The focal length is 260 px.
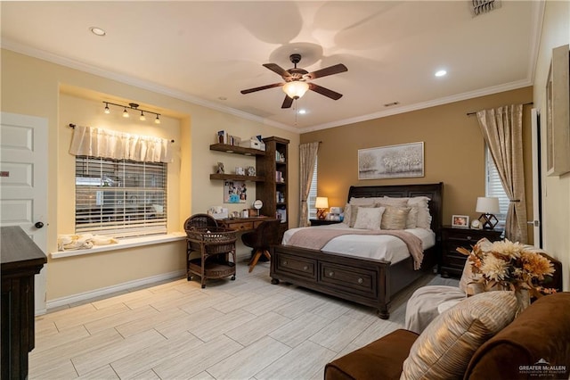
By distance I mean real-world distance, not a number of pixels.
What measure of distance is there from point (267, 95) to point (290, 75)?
4.99ft

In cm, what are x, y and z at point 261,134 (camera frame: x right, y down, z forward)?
(-51, -120, 558)

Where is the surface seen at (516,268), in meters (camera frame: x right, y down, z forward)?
(1.02, 0.34, 1.15)

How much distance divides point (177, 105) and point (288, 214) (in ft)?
9.83

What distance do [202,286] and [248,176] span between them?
2190 mm

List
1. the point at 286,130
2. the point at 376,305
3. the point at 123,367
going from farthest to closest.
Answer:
the point at 286,130
the point at 376,305
the point at 123,367

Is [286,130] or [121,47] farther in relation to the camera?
[286,130]

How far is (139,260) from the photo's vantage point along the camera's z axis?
3.79 meters

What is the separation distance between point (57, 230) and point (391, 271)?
4.04 m

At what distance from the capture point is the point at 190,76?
11.8ft

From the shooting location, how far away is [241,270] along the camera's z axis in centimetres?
450

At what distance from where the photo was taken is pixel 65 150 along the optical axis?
339 cm

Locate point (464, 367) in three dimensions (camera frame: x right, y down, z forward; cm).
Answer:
(56, 56, 81)

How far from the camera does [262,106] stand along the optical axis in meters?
4.81

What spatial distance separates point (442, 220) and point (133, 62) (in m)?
5.13

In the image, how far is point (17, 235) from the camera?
1414 millimetres

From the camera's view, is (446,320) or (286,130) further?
(286,130)

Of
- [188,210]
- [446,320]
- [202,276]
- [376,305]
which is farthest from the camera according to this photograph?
[188,210]

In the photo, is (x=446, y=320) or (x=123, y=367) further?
(x=123, y=367)

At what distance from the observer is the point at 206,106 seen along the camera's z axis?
4562 millimetres

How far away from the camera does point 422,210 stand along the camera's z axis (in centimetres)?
418

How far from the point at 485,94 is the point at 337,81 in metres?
2.38

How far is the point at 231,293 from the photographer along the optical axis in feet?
11.3
